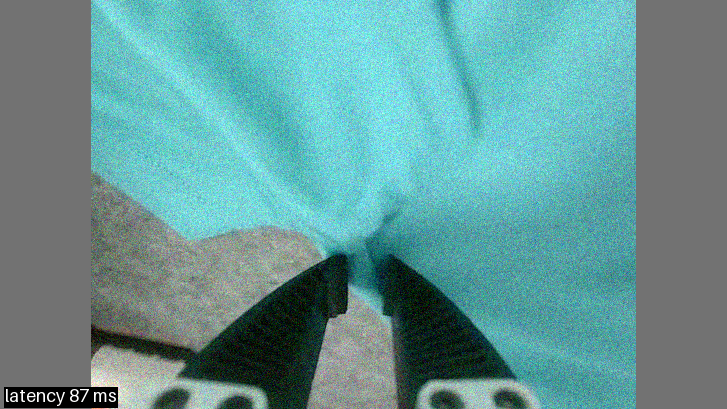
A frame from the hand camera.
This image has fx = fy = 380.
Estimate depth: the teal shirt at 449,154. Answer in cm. About 11.2 centimetres.
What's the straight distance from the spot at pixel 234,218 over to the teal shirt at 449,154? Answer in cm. About 8.3 centimetres.
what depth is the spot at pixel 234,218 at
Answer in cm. 14.4 centimetres from the camera.
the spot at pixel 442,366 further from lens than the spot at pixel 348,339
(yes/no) No
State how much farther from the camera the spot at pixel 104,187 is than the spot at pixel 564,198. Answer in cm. Something like 3.1 centimetres.
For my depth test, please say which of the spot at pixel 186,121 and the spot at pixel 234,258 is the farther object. The spot at pixel 234,258 is further.
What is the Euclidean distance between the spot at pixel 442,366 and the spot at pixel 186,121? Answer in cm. About 10.3 centimetres, straight-line.
